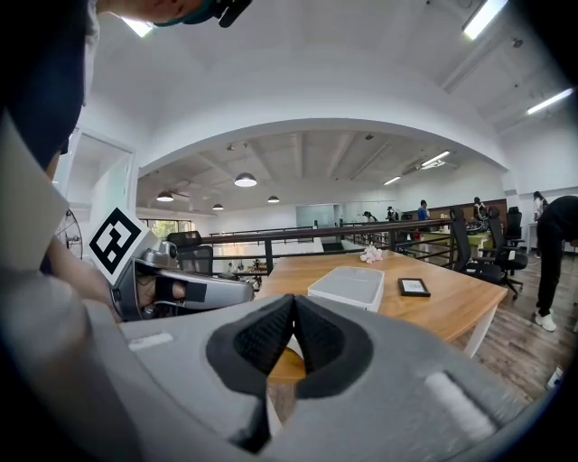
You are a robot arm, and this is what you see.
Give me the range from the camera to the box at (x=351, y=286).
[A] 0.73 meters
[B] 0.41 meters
B
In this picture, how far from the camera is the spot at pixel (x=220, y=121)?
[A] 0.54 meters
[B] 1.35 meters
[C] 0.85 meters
B
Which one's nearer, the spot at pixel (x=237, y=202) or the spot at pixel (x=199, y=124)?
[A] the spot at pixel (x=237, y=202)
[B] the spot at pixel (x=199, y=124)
B
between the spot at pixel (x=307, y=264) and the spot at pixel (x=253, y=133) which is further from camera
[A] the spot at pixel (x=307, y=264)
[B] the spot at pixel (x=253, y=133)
B
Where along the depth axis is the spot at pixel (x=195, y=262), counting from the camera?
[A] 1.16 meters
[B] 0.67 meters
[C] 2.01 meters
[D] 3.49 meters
A
